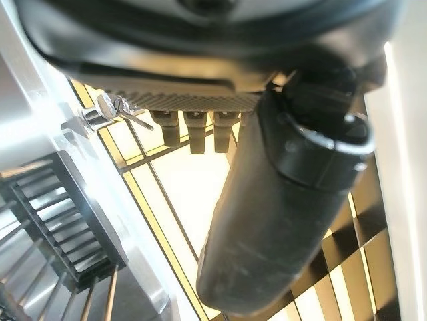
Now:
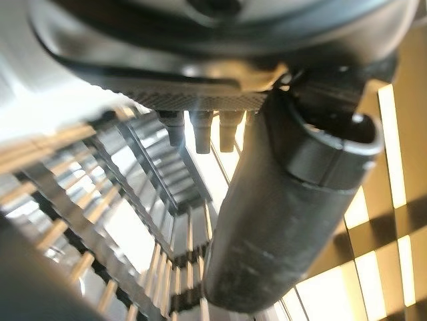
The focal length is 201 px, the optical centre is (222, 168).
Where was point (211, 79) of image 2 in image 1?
on the gripper
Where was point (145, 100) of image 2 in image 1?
on the gripper
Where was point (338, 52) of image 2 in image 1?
on the gripper
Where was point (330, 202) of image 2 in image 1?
on the gripper
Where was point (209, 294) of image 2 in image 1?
on the gripper
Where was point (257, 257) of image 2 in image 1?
on the gripper
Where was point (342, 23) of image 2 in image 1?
on the gripper
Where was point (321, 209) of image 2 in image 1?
on the gripper
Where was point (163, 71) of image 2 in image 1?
on the gripper
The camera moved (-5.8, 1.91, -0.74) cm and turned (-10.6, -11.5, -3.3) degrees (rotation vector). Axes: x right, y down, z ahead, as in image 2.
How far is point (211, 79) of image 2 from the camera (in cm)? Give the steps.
Same point in image 1: it moves with the camera, so can't triangulate
Estimated depth: about 5.3 cm
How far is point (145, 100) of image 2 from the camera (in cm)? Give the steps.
Same point in image 1: it moves with the camera, so can't triangulate
Estimated depth: about 7.5 cm
